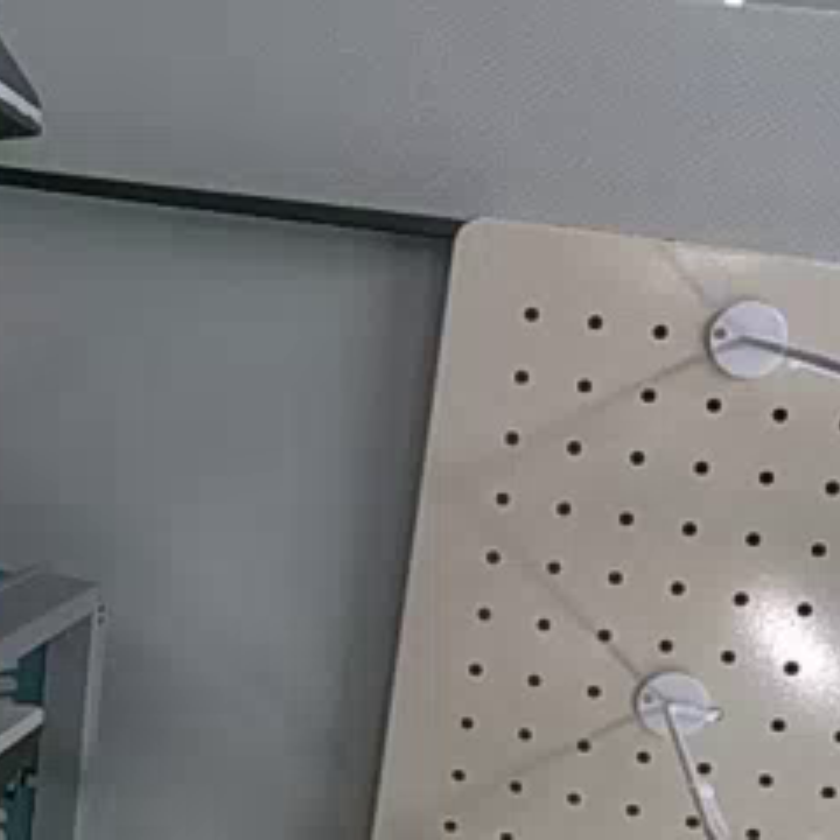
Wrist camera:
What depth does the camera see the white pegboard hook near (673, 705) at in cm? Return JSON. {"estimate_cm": 35.9}
